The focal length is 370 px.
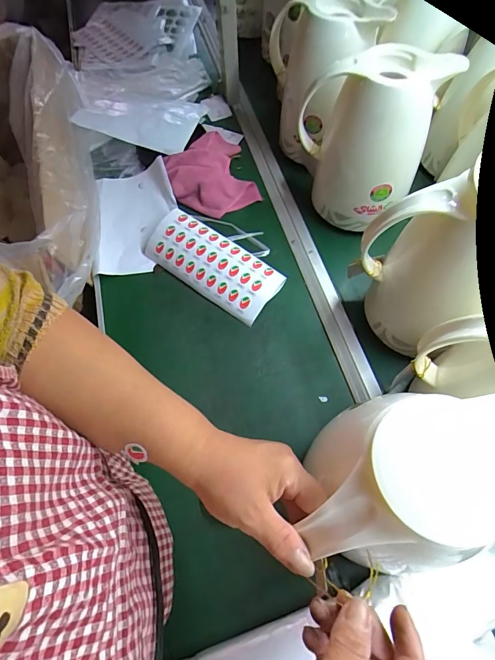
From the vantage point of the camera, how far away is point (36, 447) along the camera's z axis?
0.737 ft

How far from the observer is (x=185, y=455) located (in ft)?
0.90

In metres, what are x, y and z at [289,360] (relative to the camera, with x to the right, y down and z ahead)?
(0.063, 0.045, 0.549)

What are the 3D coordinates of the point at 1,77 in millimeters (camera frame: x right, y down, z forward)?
(-475, -487, 712)

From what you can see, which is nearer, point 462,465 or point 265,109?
point 462,465

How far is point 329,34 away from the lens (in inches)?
23.01

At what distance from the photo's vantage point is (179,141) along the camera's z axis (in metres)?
0.72

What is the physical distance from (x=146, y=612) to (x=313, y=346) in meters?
0.38

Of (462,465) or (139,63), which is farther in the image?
(139,63)

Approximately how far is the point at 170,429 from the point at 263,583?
26.1 cm

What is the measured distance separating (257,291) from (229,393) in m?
0.16

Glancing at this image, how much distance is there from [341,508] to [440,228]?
0.993ft

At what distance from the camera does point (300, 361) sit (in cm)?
54.6

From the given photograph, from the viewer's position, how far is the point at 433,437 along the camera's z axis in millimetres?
244

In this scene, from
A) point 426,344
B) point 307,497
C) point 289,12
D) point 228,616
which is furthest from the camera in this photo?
point 289,12

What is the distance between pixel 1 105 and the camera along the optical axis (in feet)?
2.49

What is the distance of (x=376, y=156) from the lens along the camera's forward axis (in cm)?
55.9

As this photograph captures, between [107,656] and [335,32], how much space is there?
792 millimetres

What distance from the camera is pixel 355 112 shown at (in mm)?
526

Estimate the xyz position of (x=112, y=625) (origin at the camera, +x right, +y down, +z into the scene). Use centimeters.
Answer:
(-8.8, 19.4, 24.2)

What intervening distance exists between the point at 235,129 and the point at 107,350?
0.65m

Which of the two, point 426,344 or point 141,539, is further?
point 426,344

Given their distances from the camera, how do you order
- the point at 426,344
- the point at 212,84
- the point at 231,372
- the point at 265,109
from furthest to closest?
the point at 265,109
the point at 212,84
the point at 231,372
the point at 426,344
